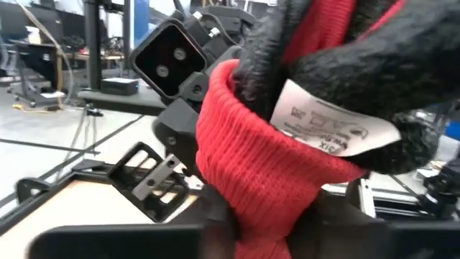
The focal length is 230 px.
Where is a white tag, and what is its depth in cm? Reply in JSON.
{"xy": [324, 123], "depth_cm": 6.6}
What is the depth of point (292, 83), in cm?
6.7
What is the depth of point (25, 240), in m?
0.40
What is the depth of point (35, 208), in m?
0.47
